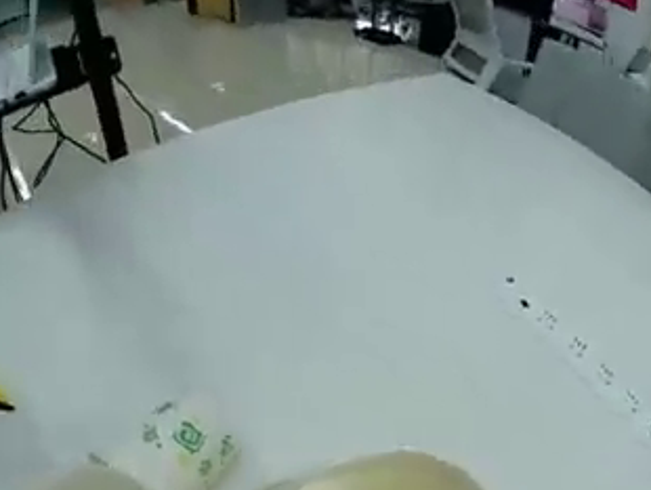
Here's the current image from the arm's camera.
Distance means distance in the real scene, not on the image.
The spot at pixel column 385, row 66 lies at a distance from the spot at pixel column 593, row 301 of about 132.4 in.
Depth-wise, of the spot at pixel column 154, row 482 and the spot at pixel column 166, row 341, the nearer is the spot at pixel column 154, row 482.
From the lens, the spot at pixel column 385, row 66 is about 135.7 in away.
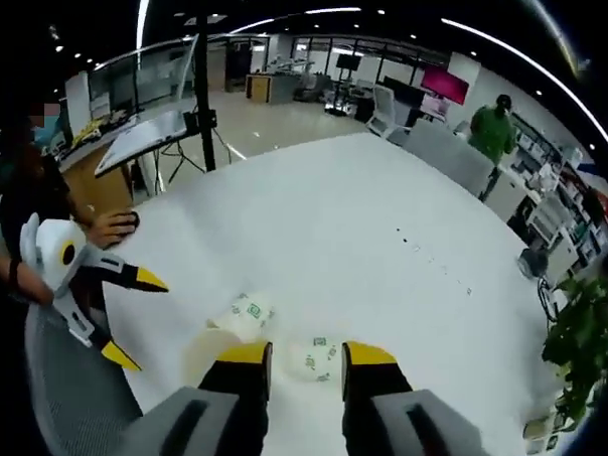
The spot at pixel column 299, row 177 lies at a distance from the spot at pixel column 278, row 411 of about 21.1 in.
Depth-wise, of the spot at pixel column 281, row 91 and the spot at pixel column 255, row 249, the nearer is the spot at pixel column 255, row 249.
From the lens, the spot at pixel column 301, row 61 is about 154.1 in away.
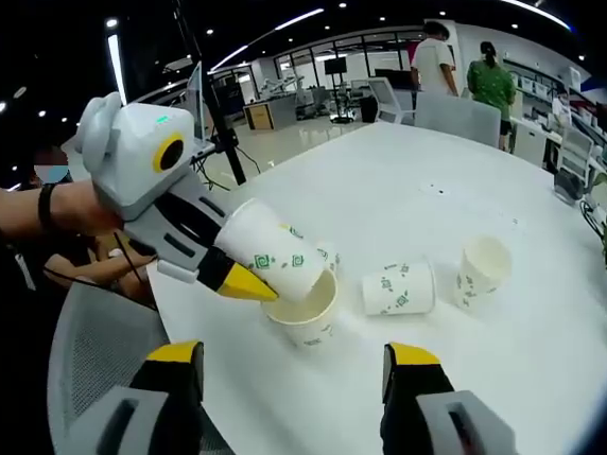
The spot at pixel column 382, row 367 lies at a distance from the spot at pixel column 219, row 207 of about 9.4 in.
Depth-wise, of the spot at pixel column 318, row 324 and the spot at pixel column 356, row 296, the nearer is the spot at pixel column 318, row 324.
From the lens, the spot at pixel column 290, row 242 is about 6.9 in away.
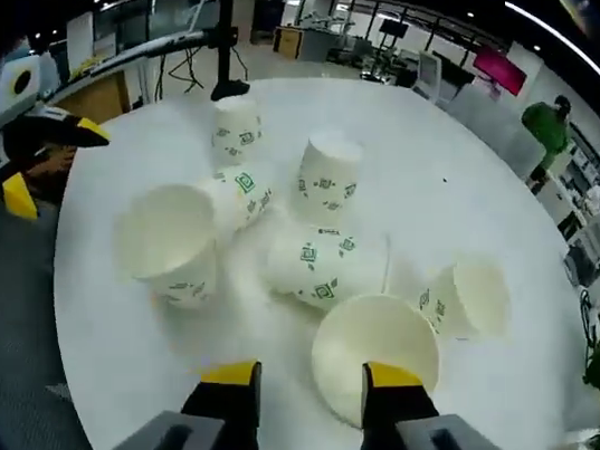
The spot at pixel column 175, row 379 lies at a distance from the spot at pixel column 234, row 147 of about 9.5 in.
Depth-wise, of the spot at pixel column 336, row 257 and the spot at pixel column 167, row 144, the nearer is the spot at pixel column 336, row 257.
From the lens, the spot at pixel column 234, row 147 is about 10.1 in away.
